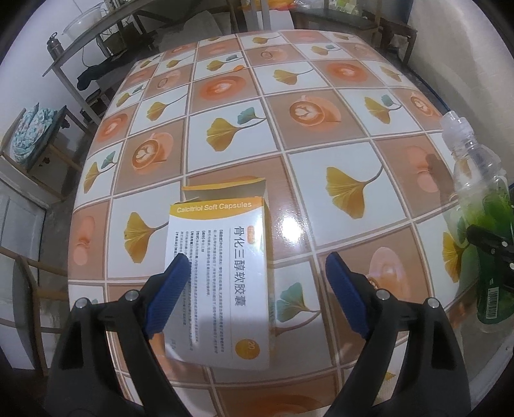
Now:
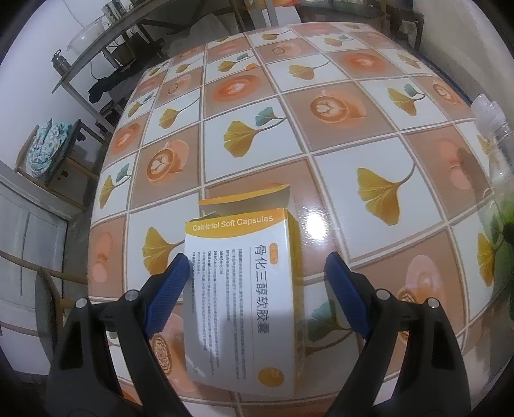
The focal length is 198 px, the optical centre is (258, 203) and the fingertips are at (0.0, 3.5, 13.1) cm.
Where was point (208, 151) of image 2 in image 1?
[192, 144]
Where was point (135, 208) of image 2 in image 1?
[119, 193]
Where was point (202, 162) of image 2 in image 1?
[185, 153]
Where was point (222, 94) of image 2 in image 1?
[209, 92]
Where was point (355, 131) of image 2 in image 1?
[328, 134]
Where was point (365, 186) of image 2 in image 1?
[332, 183]
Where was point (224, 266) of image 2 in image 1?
[206, 244]
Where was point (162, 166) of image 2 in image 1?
[147, 155]
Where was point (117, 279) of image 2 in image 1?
[98, 262]
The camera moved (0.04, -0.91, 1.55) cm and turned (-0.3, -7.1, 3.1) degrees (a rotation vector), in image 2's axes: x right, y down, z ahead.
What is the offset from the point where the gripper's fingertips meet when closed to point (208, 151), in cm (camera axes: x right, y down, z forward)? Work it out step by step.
In image 1: (192, 144)
Lens distortion: small
Corrected for the turn = (192, 144) rotated by (0.3, 7.1, -3.1) degrees = (215, 148)
Disparity in x = 215 - 208 = 7 px, too small to triangulate
Depth ≈ 19.2 cm
Right of the camera ≈ -5.0 cm
Down from the camera ≈ -5.3 cm
Offset = (right, down, depth) - fingertips = (-5.0, -5.3, 19.2) - (0.0, 3.5, 13.1) = (-5.0, -8.8, 6.1) cm
Is that point where the fingertips would close? no
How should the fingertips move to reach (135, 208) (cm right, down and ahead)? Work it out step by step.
In image 1: (119, 193)
Lens distortion: too large to triangulate
Depth ≈ 18.7 cm
Right of the camera ≈ -13.4 cm
Down from the camera ≈ 0.5 cm
Offset = (right, down, depth) - fingertips = (-13.4, 0.5, 18.7) - (0.0, 3.5, 13.1) = (-13.4, -3.0, 5.6) cm
Is that point where the fingertips would close? no
